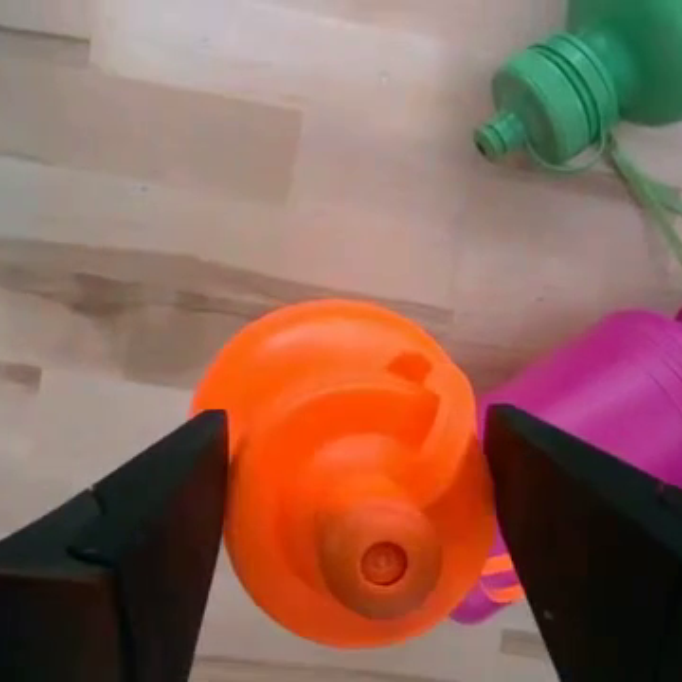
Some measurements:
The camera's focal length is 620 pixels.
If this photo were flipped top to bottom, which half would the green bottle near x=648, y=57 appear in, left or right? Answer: right
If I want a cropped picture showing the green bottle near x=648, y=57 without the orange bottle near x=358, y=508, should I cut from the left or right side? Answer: left
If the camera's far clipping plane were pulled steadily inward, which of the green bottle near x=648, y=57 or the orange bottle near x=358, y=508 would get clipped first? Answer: the green bottle
